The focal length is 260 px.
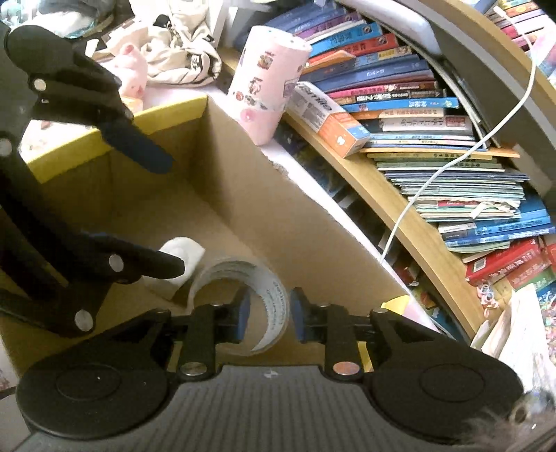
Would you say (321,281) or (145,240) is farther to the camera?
(145,240)

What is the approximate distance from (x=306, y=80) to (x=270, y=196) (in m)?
0.30

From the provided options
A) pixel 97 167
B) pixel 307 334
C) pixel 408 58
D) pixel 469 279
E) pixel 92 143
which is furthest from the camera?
pixel 469 279

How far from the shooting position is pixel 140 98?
0.32 m

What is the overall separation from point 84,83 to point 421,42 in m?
0.35

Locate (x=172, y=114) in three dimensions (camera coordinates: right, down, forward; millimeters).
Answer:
(-81, -99, 194)

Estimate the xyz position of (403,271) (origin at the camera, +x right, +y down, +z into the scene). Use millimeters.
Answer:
(252, 75, 435)

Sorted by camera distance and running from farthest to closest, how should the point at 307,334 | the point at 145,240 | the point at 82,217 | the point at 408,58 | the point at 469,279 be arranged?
1. the point at 469,279
2. the point at 408,58
3. the point at 145,240
4. the point at 82,217
5. the point at 307,334

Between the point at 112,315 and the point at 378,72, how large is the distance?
0.45 meters

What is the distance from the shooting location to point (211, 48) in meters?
0.37

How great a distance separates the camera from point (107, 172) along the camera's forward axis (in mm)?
187

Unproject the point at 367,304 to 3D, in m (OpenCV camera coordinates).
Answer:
(0.079, 0.058, 0.191)

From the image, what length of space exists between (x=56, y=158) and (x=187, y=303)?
161 mm

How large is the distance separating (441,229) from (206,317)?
403 millimetres

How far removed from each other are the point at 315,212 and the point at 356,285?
0.07 m

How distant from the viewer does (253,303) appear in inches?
9.67

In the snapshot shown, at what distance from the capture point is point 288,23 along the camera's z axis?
14.18 inches

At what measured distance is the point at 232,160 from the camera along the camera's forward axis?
22.1 centimetres

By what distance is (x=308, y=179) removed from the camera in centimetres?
37.2

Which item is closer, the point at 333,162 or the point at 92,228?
the point at 92,228

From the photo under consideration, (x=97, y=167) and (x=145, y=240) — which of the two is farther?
(x=145, y=240)

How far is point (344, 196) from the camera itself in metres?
0.49

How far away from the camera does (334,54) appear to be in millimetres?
336
